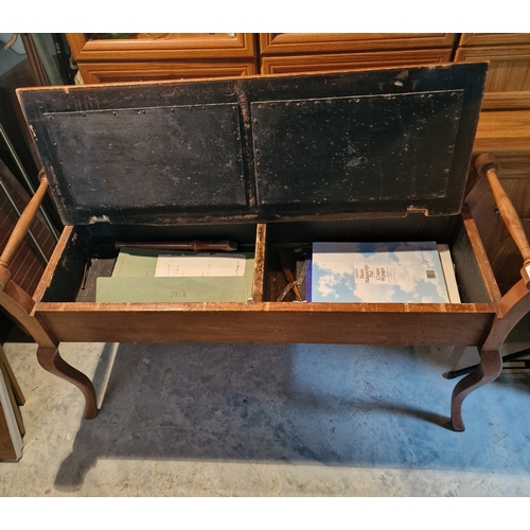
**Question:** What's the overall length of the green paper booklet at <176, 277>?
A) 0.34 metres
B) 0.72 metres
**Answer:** A

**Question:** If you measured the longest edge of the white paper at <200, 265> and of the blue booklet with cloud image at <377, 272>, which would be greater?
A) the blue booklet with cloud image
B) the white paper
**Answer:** A

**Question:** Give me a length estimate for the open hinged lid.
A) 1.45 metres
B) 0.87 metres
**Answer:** B

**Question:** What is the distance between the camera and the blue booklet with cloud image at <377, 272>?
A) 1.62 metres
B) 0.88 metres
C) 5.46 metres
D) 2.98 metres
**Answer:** A

